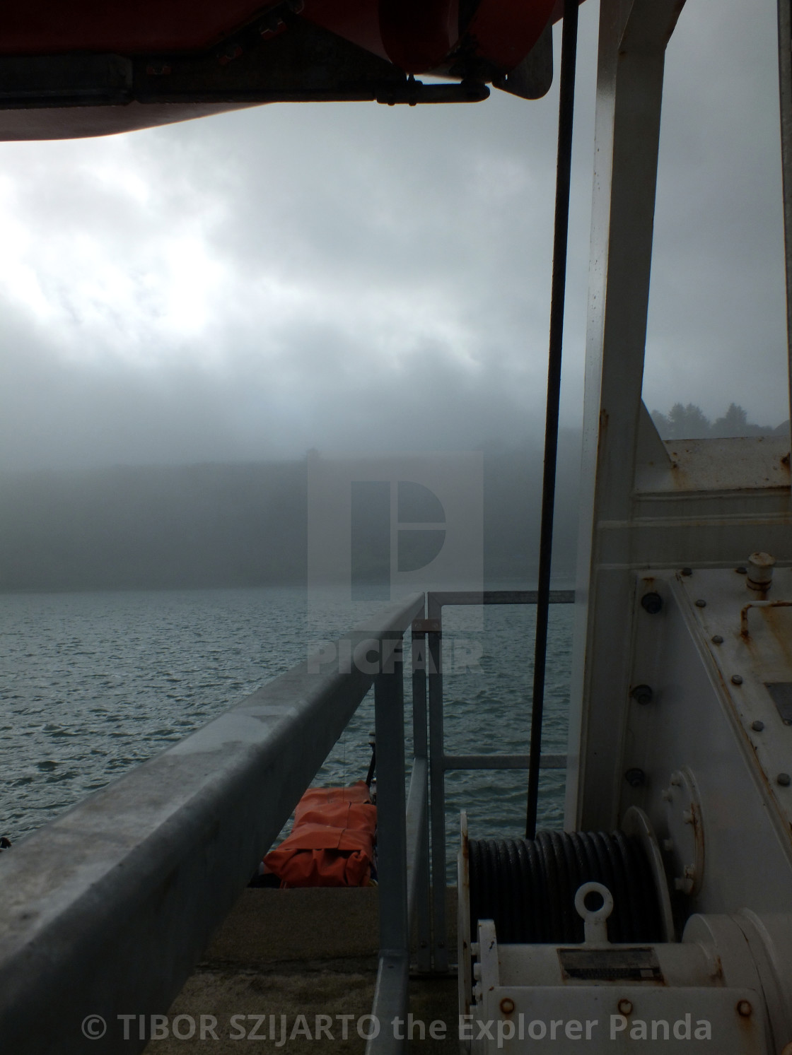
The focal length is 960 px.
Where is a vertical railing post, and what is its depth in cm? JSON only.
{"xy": [436, 791], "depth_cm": 262.7}
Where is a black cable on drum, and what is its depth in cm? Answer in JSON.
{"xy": [556, 882], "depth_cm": 198.3}
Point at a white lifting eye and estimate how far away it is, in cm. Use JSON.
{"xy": [595, 911], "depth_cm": 165.4}
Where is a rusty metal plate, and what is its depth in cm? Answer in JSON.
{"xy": [610, 964], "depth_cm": 157.7}
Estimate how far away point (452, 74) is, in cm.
187.7
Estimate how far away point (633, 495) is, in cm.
209.4
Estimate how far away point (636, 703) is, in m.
2.13
